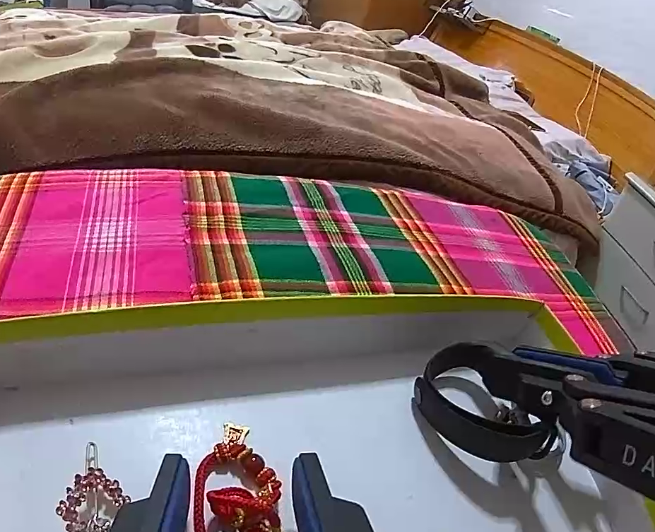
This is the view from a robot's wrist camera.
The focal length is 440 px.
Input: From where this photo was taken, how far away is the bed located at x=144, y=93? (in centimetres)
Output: 56.3 centimetres from the camera.
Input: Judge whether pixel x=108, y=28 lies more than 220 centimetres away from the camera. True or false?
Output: false
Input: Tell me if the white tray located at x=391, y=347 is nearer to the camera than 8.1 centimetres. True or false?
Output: false
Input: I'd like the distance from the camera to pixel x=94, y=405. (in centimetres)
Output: About 13.2 centimetres.
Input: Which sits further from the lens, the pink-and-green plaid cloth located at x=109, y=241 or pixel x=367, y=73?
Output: Pixel x=367, y=73, it's more distant.
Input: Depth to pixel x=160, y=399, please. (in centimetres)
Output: Maybe 14.3 centimetres.
